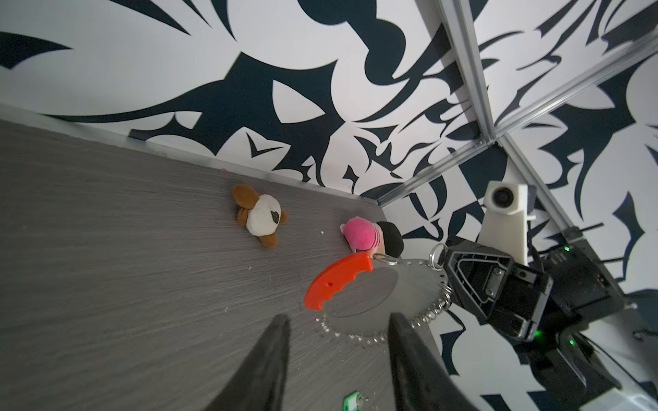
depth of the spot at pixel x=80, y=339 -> It's 20.6 centimeters away.
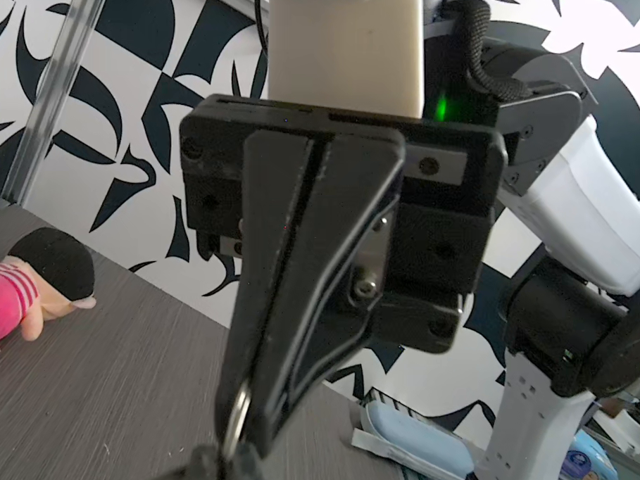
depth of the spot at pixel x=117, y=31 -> It's 70.3 centimeters away.
